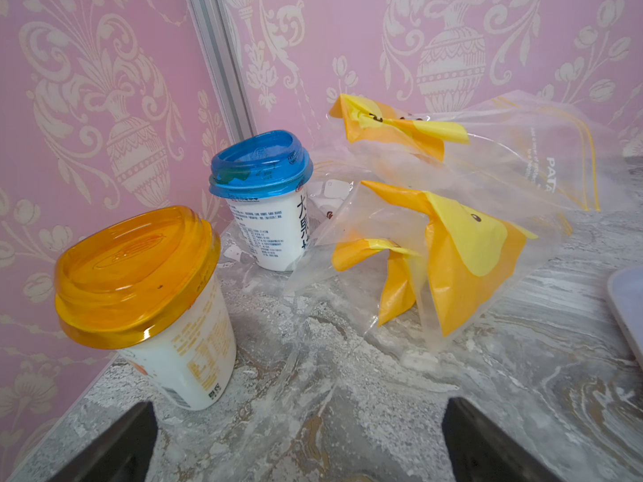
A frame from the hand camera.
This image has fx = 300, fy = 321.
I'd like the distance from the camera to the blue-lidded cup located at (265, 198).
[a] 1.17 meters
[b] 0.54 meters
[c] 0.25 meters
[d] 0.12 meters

c

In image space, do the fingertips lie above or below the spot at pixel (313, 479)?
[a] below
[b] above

b

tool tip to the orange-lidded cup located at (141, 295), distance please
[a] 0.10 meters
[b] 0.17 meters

a

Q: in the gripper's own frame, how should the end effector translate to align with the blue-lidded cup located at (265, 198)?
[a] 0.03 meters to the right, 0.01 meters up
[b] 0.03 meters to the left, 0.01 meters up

b

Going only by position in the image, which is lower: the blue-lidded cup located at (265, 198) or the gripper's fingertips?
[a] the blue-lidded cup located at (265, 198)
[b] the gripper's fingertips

b

